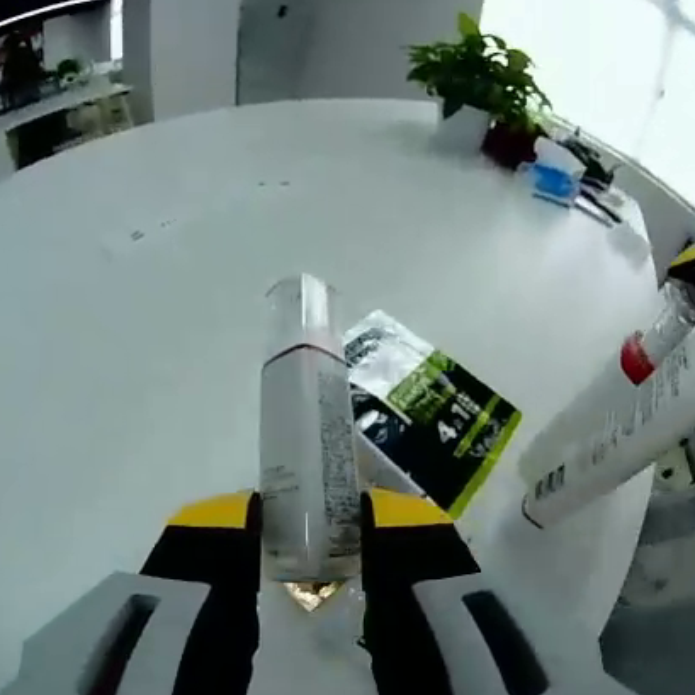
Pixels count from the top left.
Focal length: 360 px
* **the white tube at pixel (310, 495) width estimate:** 3 centimeters.
